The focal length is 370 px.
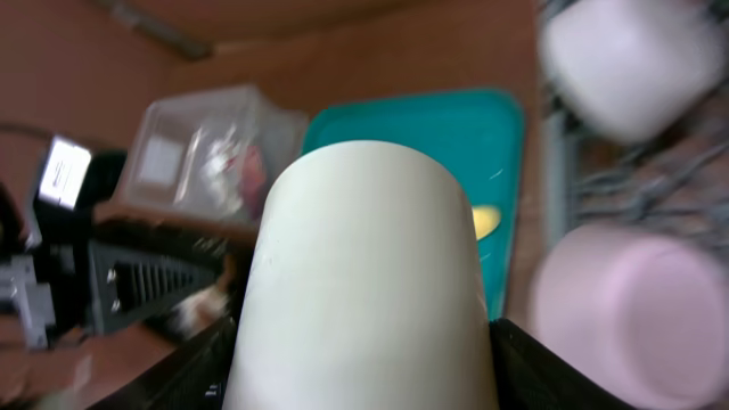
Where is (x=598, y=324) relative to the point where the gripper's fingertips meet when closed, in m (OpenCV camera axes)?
(0.133, 0.033, 0.110)

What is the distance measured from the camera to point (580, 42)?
242mm

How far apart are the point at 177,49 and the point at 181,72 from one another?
0.064 metres

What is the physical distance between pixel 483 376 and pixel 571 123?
26.2 cm

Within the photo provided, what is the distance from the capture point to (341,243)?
0.078m

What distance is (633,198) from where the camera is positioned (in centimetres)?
29.9

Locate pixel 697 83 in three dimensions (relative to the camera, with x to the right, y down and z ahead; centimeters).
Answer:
(20.7, -7.4, 22.6)

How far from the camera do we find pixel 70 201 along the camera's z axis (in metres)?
0.231

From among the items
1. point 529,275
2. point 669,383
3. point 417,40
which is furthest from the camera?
point 417,40

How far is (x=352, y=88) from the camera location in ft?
1.747

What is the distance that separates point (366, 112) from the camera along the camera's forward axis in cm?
50.1

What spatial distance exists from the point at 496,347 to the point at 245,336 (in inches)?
2.25

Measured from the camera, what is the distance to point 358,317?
70 millimetres

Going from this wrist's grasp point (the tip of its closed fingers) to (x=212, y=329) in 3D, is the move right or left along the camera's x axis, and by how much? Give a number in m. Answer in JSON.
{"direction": "left", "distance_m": 0.034}

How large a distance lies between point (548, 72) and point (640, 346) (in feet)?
0.635

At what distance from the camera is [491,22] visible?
427mm

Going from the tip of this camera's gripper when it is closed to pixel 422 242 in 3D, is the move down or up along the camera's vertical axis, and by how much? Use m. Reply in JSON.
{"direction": "up", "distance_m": 0.026}

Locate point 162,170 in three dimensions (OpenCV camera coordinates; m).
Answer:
(-0.374, -0.062, 0.692)

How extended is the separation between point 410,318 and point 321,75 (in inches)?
21.89

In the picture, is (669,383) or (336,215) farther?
(669,383)

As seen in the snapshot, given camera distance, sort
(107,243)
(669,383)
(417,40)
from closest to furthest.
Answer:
(669,383)
(107,243)
(417,40)

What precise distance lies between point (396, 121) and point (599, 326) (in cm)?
33.0

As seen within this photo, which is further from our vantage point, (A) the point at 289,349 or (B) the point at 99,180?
(B) the point at 99,180

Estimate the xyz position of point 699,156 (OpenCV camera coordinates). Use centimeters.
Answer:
(26.3, -3.6, 28.4)

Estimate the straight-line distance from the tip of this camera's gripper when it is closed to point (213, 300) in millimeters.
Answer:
568

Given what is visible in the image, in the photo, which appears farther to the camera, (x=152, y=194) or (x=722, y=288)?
(x=152, y=194)

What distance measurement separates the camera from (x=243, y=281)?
0.566 meters
